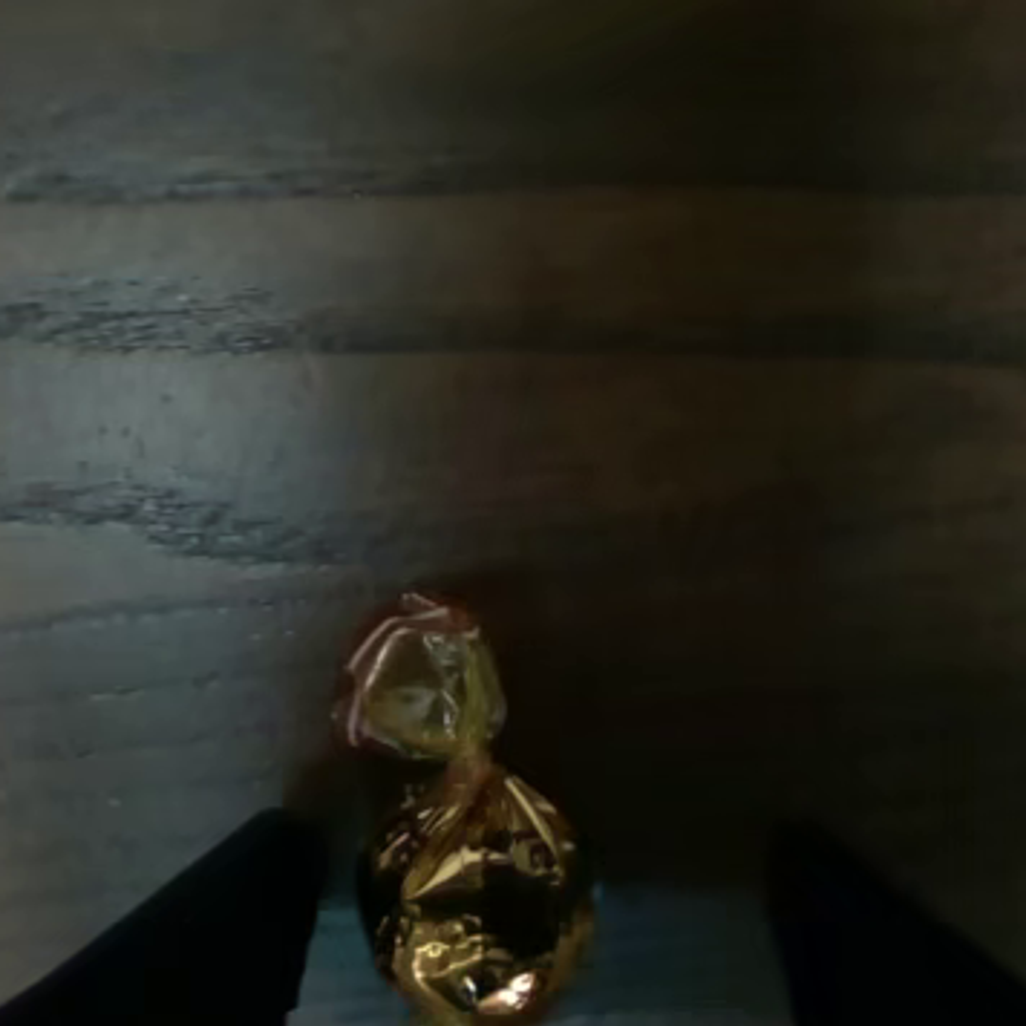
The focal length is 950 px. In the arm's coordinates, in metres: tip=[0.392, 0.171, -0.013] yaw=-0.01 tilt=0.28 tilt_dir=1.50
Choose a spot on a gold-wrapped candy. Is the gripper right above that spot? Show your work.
Gold-wrapped candy: pixel (474, 863)
Spot straight below the gripper: (557, 817)
Offset right in the image ≈ -0.007 m
Offset up in the image ≈ 0.006 m (measured parallel to the ground, though from here the point appears below the landing spot)
Image right, in the arm's axes = (cos(yaw), sin(yaw)) = (cos(-0.01), sin(-0.01)) = (1.000, -0.010)
Image up, in the arm's axes = (-sin(yaw), cos(yaw)) = (0.010, 1.000)
Move = offset right × image right + offset up × image up = -0.007 × (1.000, -0.010) + 0.006 × (0.010, 1.000) = (-0.007, 0.006) m
New position = tip + move = (0.392, 0.171) + (-0.007, 0.006) = (0.385, 0.177) m
Distance to move = √((-0.007)² + 0.006²) = 0.009 m
Lined up (within 0.02 m)? 0.009 < 0.02, so yes
